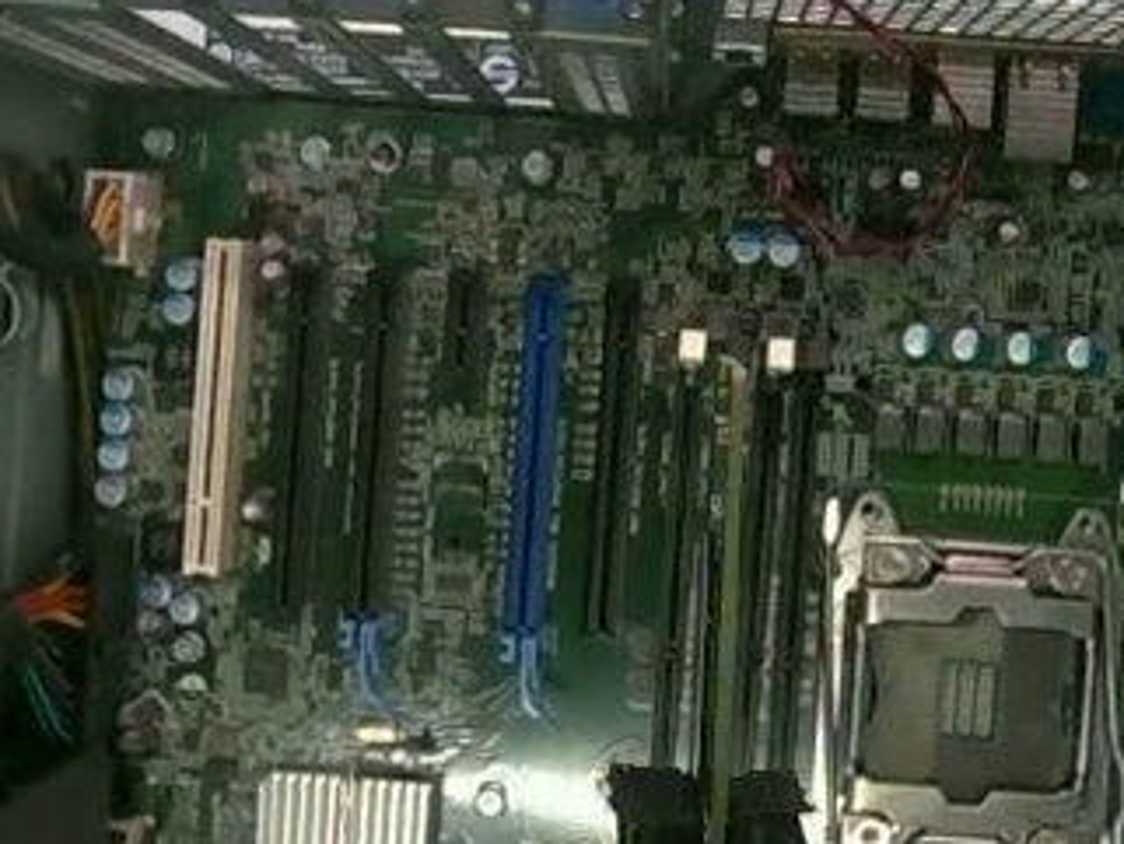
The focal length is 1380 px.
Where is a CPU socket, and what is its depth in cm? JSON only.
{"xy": [968, 705], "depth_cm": 35.4}
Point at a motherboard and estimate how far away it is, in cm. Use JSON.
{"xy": [873, 460], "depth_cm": 35.8}
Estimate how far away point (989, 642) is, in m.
0.35
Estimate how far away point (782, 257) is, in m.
0.35
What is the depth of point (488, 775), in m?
0.36
